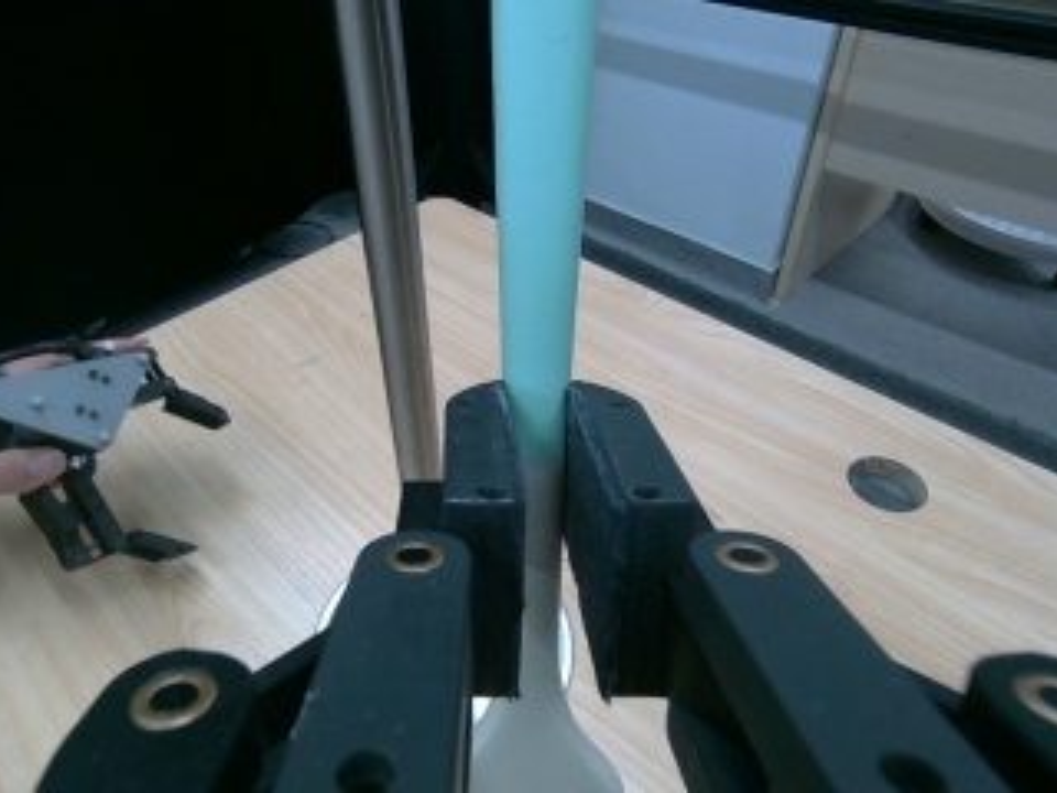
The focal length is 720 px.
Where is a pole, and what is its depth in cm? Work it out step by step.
Location: (384, 232)
Endpoints: (363, 243), (419, 237)
Span in the image = sqrt((419 - 363)^2 + (243 - 237)^2) = 56 px
Real span ≈ 1.8 cm
Depth = focal length * real span / span in the image = 720 * 1.8 / 56 = 23.1 cm
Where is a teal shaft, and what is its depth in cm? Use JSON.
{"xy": [543, 216], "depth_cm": 8.4}
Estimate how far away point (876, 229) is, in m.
1.866
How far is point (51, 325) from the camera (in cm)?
160.1
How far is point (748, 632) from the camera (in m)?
0.059
